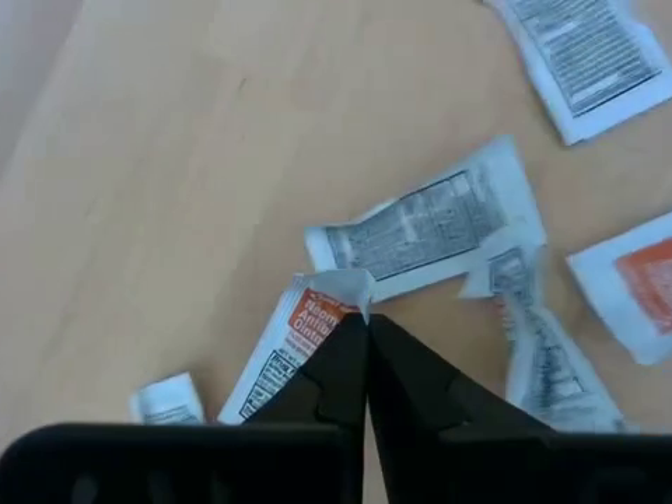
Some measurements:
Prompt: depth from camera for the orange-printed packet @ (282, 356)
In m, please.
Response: 0.133

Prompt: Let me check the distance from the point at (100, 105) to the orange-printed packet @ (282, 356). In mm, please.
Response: 103

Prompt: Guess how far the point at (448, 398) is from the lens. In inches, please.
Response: 2.6

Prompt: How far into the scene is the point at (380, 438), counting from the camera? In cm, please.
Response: 7.9

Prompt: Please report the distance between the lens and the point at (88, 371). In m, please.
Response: 0.147

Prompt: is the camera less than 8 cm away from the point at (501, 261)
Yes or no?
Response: no

